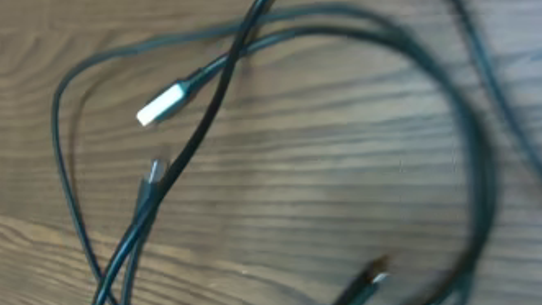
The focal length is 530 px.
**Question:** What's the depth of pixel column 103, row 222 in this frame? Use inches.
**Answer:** approx. 12.2 inches

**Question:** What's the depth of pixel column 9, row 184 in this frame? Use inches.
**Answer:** approx. 13.5 inches

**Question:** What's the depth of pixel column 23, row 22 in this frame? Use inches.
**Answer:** approx. 13.4 inches

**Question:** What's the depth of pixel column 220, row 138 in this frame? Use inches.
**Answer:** approx. 11.1 inches

